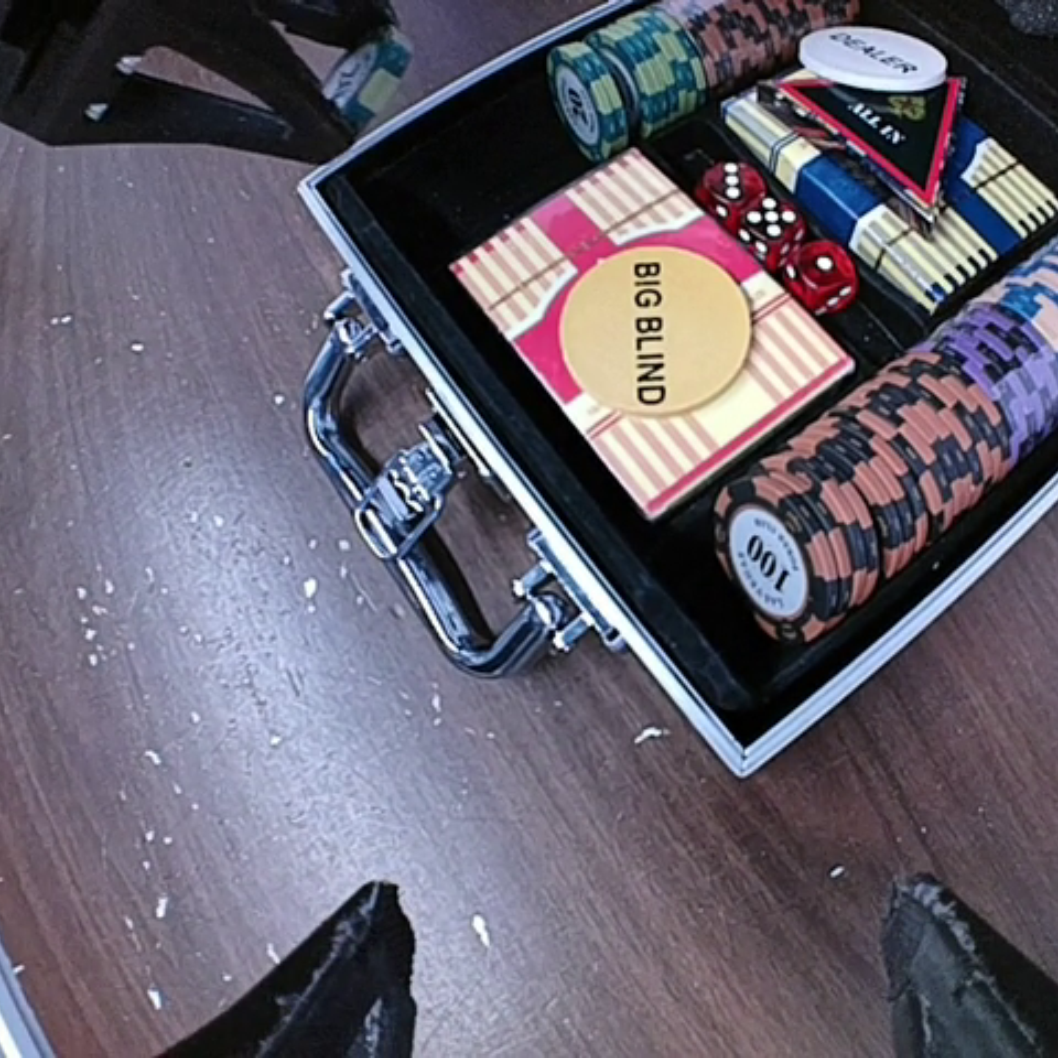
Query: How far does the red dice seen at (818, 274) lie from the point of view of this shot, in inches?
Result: 7.7 in
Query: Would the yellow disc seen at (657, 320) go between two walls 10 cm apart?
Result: Yep
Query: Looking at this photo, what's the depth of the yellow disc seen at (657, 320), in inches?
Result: 7.0 in
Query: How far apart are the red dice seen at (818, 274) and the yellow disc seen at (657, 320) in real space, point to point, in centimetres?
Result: 5.3 cm
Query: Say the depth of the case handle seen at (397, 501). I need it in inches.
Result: 6.9 in
